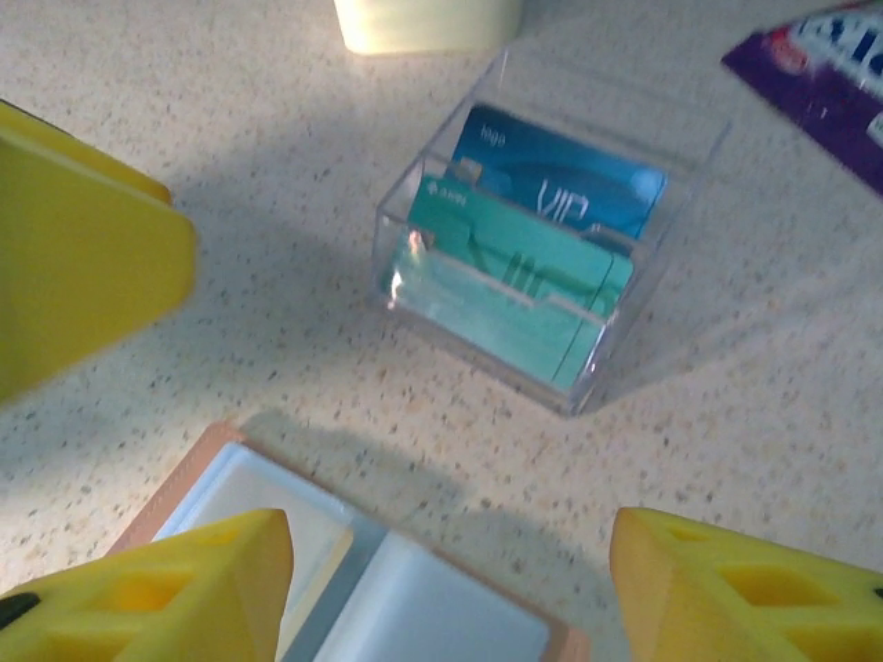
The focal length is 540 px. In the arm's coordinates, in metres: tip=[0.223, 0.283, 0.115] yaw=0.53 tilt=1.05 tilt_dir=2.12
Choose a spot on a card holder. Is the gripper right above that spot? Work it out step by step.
Card holder: pixel (504, 304)
Where the gripper would land: (463, 610)
Error right in the image ~ 0.019 m
Error up in the image ~ 0.106 m
Image right, in the arm's axes = (cos(yaw), sin(yaw)) = (cos(0.53), sin(0.53)) = (0.863, 0.506)
Image up, in the arm's axes = (-sin(yaw), cos(yaw)) = (-0.506, 0.863)
Move = error right * image right + error up * image up = 0.019 * (0.863, 0.506) + 0.106 * (-0.506, 0.863) = (-0.037, 0.101) m
New position = tip + move = (0.223, 0.283) + (-0.037, 0.101) = (0.186, 0.384) m
Length of the move = sqrt((-0.037)**2 + 0.101**2) = 0.108 m
Lined up (within 0.02 m)? 0.108 >= 0.02, so no
